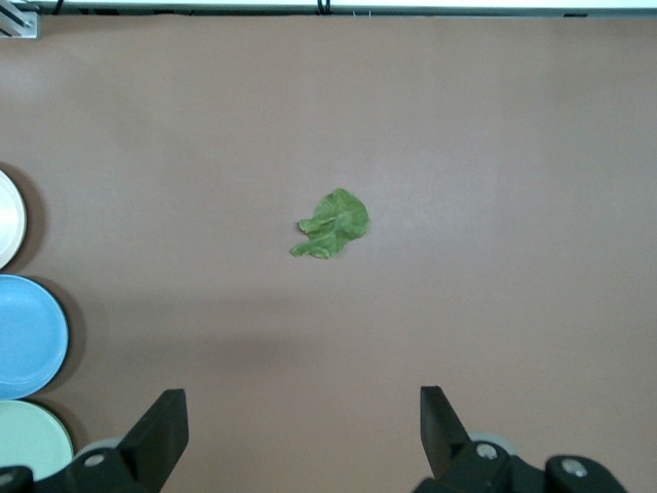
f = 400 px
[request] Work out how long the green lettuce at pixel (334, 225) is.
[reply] approximately 12.8 cm
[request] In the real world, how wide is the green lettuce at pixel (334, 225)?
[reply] approximately 7.1 cm
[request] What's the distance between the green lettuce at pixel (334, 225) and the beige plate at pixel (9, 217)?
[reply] approximately 51.9 cm
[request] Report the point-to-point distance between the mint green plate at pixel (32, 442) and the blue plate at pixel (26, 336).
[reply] approximately 17.1 cm
